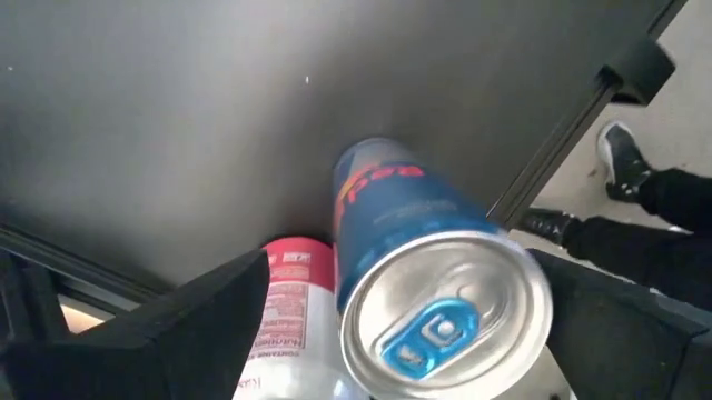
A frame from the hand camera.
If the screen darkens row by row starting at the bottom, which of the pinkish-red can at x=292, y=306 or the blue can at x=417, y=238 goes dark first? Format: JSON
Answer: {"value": "the pinkish-red can"}
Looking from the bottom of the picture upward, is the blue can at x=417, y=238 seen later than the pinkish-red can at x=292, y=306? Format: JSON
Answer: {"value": "yes"}
